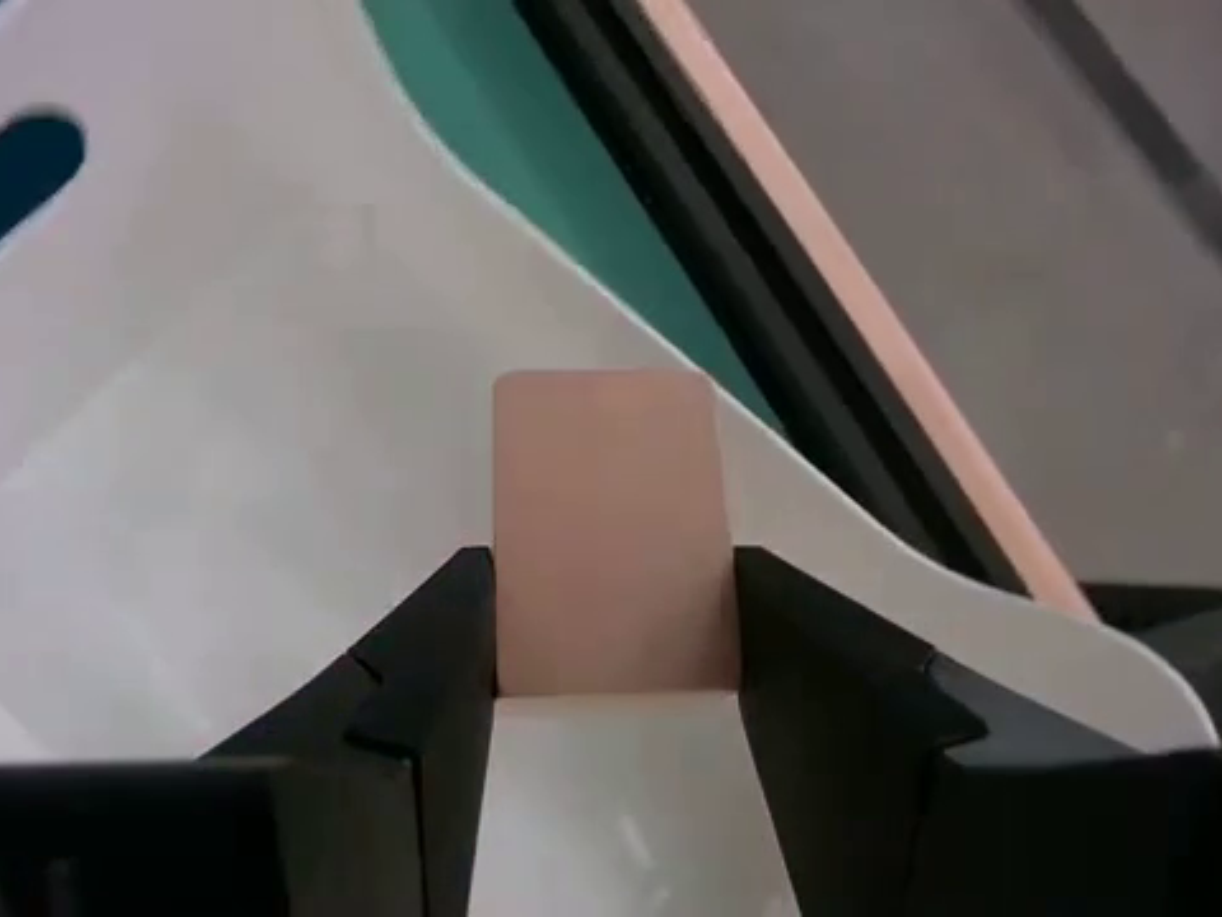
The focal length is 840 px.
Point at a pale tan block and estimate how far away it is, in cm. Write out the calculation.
Pixel: (609, 531)
Edge pixels: (608, 369), (617, 690)
Apparent span = √((617 − 608)² + (690 − 369)²) = 321 px
True span ≈ 4.3 cm
Depth = focal length × true span / apparent span = 840 × 4.3 / 321 = 11.3 cm
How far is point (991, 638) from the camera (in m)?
0.123
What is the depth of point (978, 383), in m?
1.081
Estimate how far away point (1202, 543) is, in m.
1.075
